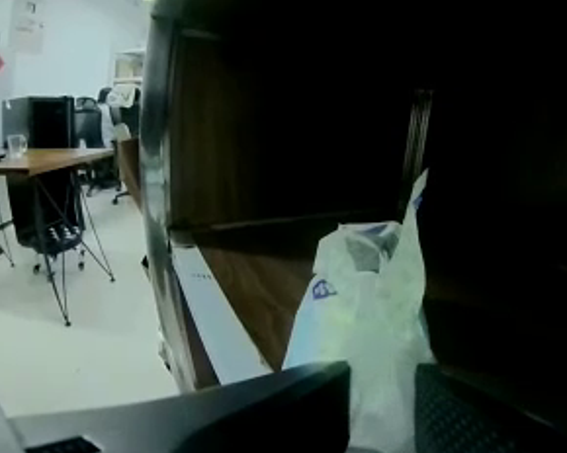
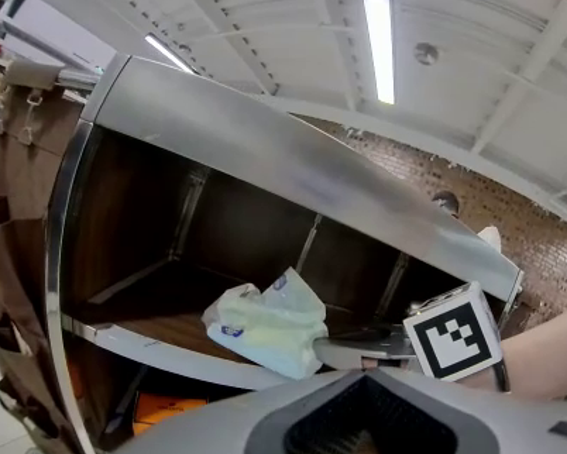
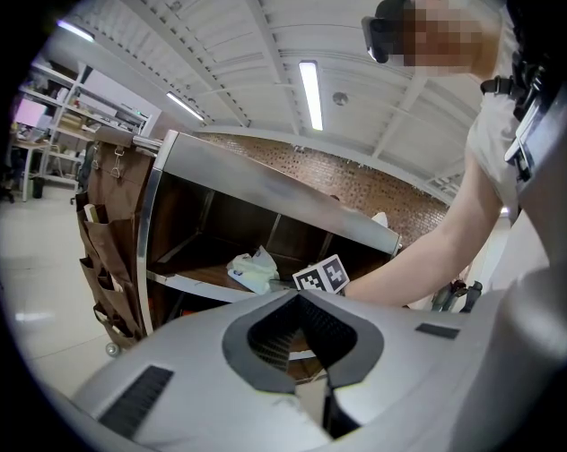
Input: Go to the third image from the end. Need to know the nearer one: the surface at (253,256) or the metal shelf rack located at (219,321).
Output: The metal shelf rack located at (219,321).
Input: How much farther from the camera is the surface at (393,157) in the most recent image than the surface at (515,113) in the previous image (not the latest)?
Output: 813 mm.
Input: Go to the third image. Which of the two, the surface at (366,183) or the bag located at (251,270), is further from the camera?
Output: The surface at (366,183).
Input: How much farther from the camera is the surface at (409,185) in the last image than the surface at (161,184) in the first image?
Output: 1570 mm.
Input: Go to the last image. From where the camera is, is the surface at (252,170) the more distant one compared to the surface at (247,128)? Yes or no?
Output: No.
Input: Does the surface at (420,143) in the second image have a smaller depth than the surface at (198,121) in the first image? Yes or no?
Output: No.
